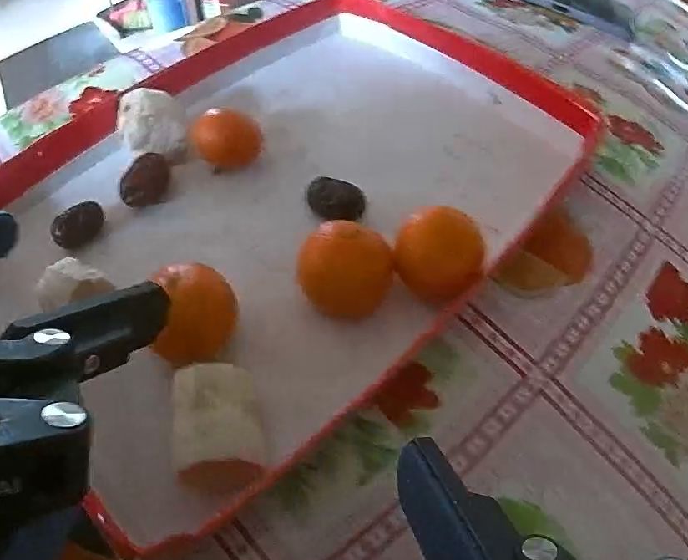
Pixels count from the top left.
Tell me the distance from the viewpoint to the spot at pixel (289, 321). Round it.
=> 20 cm.
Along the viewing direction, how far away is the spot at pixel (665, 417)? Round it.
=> 18 cm.
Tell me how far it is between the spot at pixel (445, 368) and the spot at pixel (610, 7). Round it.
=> 43 cm.
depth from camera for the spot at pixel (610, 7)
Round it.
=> 40 cm.
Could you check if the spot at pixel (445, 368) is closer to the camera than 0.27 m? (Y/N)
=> Y.
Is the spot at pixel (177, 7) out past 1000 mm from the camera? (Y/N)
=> Y.
